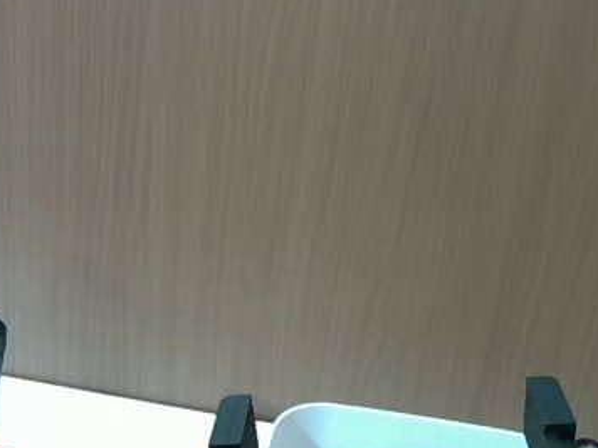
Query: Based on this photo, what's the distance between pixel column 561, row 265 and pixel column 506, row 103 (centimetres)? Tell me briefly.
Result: Pixel column 561, row 265 and pixel column 506, row 103 sit about 12.2 cm from each other.
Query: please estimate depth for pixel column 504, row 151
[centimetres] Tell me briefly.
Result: The distance between the lens and pixel column 504, row 151 is 42.2 cm.
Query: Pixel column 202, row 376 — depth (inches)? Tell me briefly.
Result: The depth of pixel column 202, row 376 is 21.3 in.
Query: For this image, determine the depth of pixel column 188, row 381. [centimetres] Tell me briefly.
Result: Pixel column 188, row 381 lies at roughly 54.6 cm from the camera.
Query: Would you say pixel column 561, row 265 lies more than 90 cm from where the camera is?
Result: no
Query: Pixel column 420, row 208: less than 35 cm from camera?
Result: no
